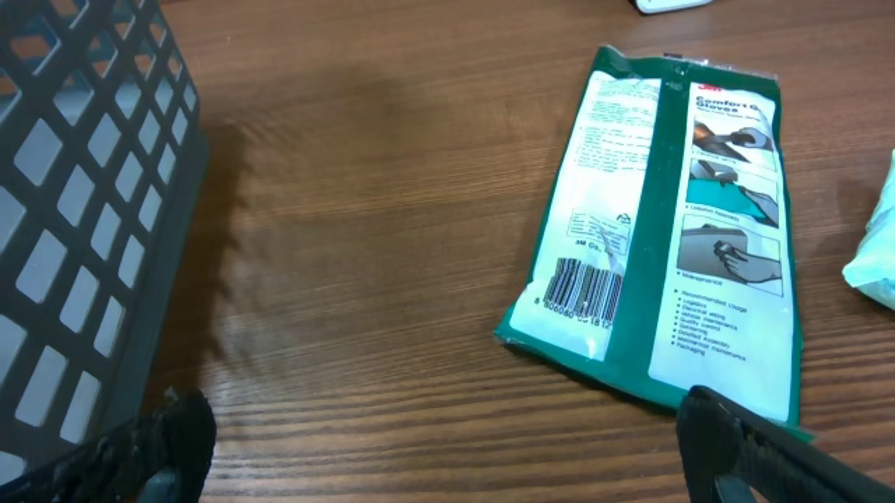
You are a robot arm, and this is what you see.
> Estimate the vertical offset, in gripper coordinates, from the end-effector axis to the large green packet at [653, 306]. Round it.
5 centimetres down
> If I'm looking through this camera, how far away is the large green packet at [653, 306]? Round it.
23 centimetres
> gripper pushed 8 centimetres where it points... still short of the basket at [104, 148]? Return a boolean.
true
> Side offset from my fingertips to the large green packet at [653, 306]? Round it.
10 centimetres right
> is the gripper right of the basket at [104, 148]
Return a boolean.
true
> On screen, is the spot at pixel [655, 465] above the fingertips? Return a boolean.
false
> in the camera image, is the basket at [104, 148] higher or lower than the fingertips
higher
